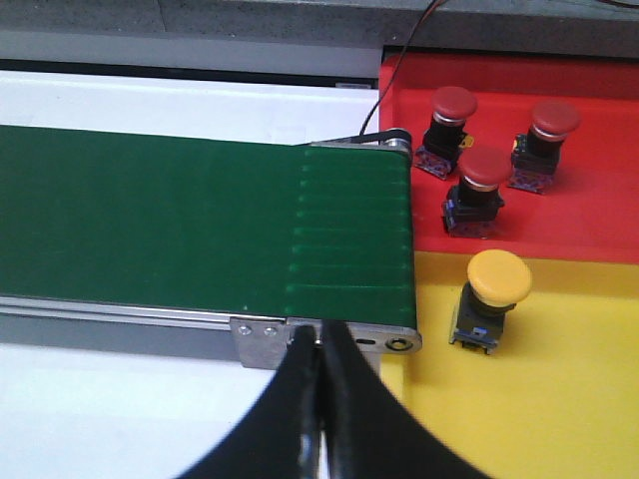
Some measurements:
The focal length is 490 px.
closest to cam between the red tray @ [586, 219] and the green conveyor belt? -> the green conveyor belt
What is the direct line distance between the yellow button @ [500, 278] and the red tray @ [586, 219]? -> 18.0 cm
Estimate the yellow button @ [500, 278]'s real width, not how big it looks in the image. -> 3.7 cm
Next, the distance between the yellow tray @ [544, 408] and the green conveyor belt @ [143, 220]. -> 29.5 cm
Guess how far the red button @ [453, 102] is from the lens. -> 40.2 cm
